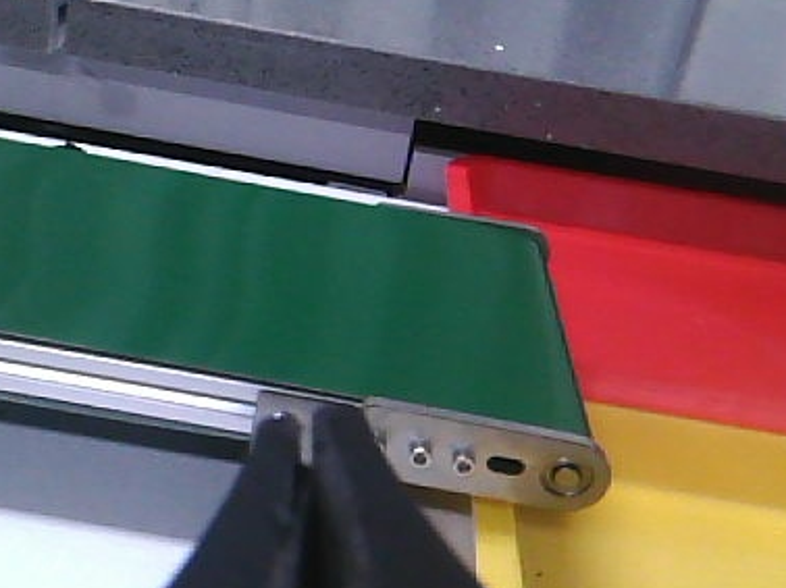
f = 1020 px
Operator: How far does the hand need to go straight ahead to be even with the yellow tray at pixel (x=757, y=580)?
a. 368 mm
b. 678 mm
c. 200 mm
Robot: c
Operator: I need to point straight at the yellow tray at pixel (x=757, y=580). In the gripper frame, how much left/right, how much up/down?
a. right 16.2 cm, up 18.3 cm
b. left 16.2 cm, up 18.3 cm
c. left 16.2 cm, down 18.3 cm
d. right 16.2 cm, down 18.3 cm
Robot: d
